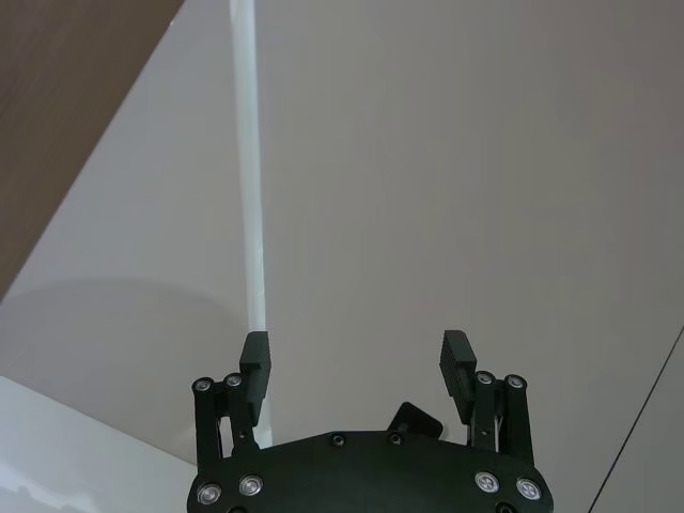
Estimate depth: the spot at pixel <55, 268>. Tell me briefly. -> Its depth is about 60.4 cm.
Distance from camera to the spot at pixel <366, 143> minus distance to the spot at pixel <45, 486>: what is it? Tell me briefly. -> Looks like 15.3 cm.
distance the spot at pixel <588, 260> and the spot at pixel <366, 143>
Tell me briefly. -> Roughly 40.2 cm in a straight line.
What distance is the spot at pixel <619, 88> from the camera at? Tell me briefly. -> About 64.6 cm from the camera.
